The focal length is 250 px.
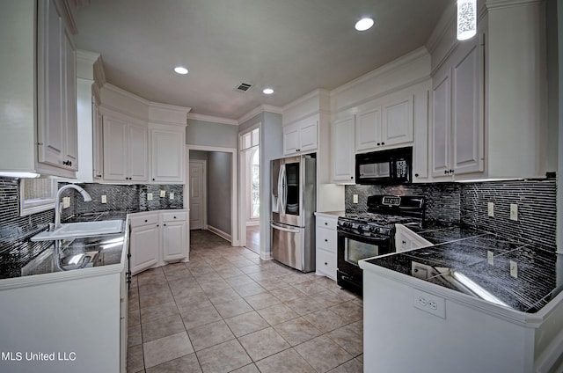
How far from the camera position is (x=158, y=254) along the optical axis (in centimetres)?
399

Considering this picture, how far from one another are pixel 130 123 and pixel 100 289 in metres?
3.14

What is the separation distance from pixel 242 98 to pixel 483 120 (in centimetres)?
320

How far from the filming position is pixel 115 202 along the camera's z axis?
380 centimetres

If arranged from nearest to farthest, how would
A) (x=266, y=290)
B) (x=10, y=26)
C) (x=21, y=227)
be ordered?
(x=10, y=26)
(x=21, y=227)
(x=266, y=290)

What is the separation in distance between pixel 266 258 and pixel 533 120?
3725 millimetres

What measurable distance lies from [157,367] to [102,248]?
956mm

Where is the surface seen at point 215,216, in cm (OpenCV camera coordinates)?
(-177, 81, 666)

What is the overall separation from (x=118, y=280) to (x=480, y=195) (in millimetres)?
2730

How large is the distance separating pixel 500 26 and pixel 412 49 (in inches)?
45.3

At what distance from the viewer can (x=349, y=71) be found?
3057 mm

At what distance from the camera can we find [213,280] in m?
3.42

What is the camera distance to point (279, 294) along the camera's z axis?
2.97 meters

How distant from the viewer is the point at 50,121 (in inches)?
51.3

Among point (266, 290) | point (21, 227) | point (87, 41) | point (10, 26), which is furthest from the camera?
point (266, 290)

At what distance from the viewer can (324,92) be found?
143 inches

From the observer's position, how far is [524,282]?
1.00 m

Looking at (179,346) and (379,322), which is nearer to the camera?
(379,322)

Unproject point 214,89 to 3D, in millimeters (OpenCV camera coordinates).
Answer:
(-953, -1377, 3545)

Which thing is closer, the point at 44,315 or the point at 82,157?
the point at 44,315

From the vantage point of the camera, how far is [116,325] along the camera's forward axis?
51.9 inches

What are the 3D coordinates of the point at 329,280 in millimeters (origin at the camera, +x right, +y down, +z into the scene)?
(647, 1264, 3377)

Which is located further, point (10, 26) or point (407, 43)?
point (407, 43)
